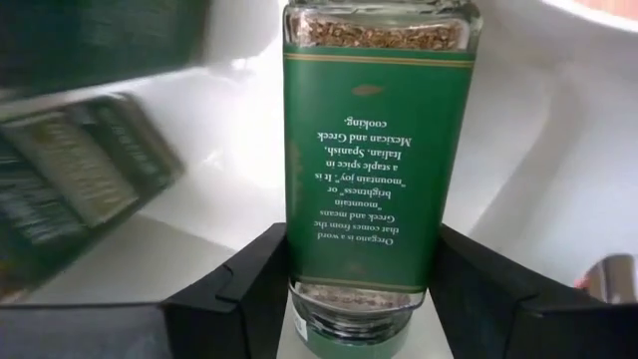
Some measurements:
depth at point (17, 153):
7.8 cm
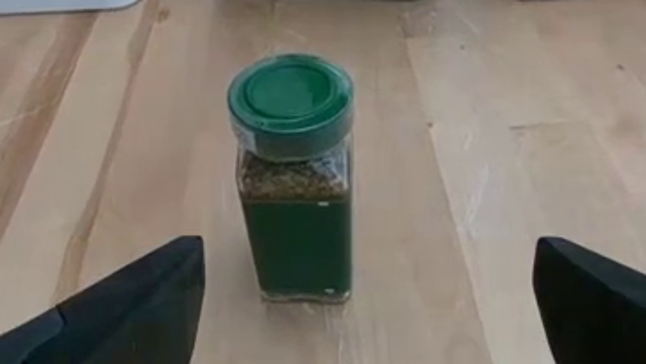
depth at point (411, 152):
33.0 cm
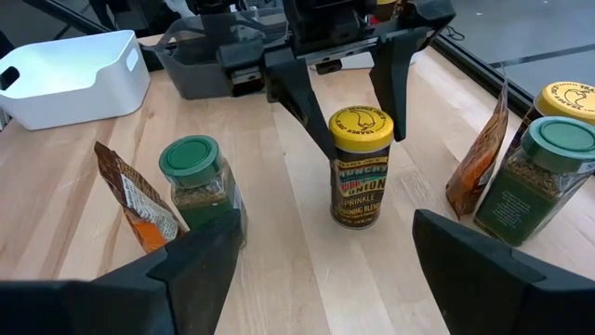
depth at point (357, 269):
26.1 cm
